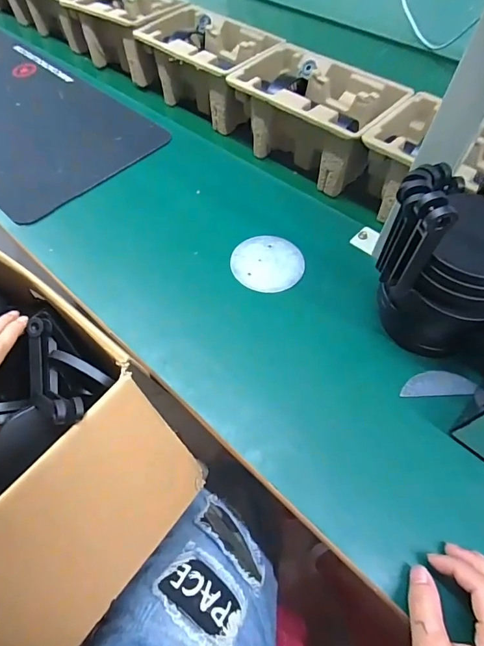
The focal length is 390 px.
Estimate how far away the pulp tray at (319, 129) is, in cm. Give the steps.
Edges: (226, 78), (368, 155)
Actual size ≈ 24.5 cm
Apparent size = sqrt((368 - 226)^2 + (155 - 78)^2) = 162 px
Depth = focal length * actual size / apparent size = 390 * 24.5 / 162 = 59.0 cm
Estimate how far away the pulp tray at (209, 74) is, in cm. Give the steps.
Edges: (133, 33), (281, 41)
Actual size ≈ 25.7 cm
Apparent size = sqrt((281 - 133)^2 + (41 - 33)^2) = 148 px
Depth = focal length * actual size / apparent size = 390 * 25.7 / 148 = 67.7 cm
